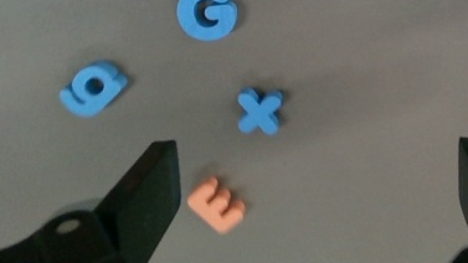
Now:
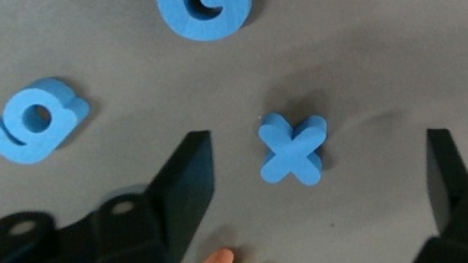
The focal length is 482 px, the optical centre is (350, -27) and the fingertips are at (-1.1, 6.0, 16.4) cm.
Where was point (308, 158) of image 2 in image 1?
[269, 117]
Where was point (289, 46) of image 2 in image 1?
[260, 44]
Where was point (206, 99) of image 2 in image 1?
[205, 77]
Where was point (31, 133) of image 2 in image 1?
[89, 96]
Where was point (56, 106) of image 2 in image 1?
[107, 78]
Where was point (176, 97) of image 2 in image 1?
[185, 75]
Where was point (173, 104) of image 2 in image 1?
[182, 80]
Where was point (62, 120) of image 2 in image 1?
[110, 88]
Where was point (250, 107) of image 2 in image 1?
[233, 82]
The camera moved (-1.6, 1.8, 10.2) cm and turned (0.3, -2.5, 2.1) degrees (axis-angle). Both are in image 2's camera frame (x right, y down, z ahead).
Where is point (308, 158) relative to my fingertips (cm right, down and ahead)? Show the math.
In image 1: (269, 117)
Lens distortion: small
Corrected for the turn = (269, 117) rotated by (-0.3, 2.5, -2.1) degrees = (296, 121)
Disparity in y = 121 − 158 = -37 px
Pixels from centre = 121 − (-27) = 148 px
Depth = (focal length × move down − pixels from centre × move ahead) / disparity = (482 × 1.8 − 148 × 10.2) / (-37) = (867.6 − 1509.6) / (-37) = -642 / (-37) = 17.4 cm
Right of the camera = (x − centre x) × depth / focal length = (308 − 350) × 17.4 / 482 = -1.5 cm
Down from the camera = (y − centre y) × depth / focal length = (158 − (-27)) × 17.4 / 482 = 6.7 cm
Offset = (right, down, depth) − fingertips = (-1.5, 6.7, 17.4) − (-1.1, 6.0, 16.4) = (-0.4, 0.7, 1.0) cm
Between the fingers? maybe
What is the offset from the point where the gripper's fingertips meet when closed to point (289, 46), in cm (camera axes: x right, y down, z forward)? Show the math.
In image 1: (260, 44)
Lens distortion: small
Corrected for the turn = (260, 44) rotated by (-0.3, 2.5, -2.1) degrees = (284, 49)
Disparity in x = 284 − 289 = -5 px, too small to triangulate
Depth by eye ≈ 17.4 cm
Right of the camera = (x − centre x) × depth / focal length = (289 − 350) × 17.4 / 482 = -2.2 cm
Down from the camera = (y − centre y) × depth / focal length = (46 − (-27)) × 17.4 / 482 = 2.6 cm
Offset = (right, down, depth) − fingertips = (-2.2, 2.6, 17.4) − (-1.1, 6.0, 16.4) = (-1.1, -3.4, 1.0) cm
Between the fingers? no
